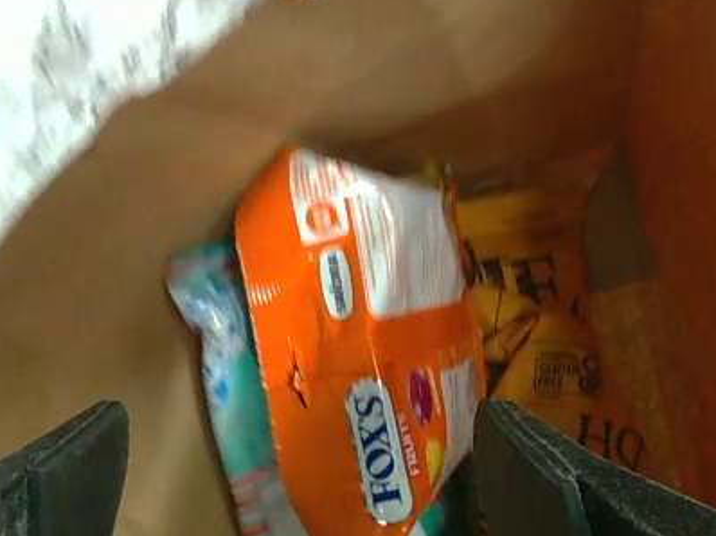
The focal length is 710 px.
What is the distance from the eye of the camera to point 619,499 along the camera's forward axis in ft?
0.29

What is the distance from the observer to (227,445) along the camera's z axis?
0.793 feet

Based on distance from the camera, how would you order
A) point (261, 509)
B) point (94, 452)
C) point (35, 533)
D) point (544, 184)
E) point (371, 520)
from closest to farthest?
point (35, 533) → point (94, 452) → point (371, 520) → point (261, 509) → point (544, 184)

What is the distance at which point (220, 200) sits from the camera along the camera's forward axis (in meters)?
0.22

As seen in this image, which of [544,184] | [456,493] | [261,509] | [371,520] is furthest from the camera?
[544,184]

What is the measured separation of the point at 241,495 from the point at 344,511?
0.05m

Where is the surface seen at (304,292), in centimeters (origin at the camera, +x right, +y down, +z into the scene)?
(-1.7, 0.8, 22.0)

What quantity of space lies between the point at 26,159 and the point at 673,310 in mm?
280

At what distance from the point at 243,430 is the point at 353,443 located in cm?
4.6

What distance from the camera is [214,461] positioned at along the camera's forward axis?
24.9 cm

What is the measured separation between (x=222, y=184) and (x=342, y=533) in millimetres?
114

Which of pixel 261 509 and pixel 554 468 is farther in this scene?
pixel 261 509

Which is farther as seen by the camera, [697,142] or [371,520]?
[697,142]

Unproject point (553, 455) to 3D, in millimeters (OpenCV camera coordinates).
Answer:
(30, 29, 107)

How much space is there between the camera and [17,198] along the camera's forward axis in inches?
9.89

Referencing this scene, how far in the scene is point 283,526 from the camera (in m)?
0.24

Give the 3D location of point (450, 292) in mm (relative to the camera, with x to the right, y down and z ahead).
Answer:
(33, 9, 256)

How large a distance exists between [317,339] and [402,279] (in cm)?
3.3

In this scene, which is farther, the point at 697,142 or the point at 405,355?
the point at 697,142

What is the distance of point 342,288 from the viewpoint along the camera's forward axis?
0.22 m

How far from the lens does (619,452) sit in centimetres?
30.1

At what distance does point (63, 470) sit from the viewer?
0.11 metres

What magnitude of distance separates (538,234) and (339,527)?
18.9 centimetres
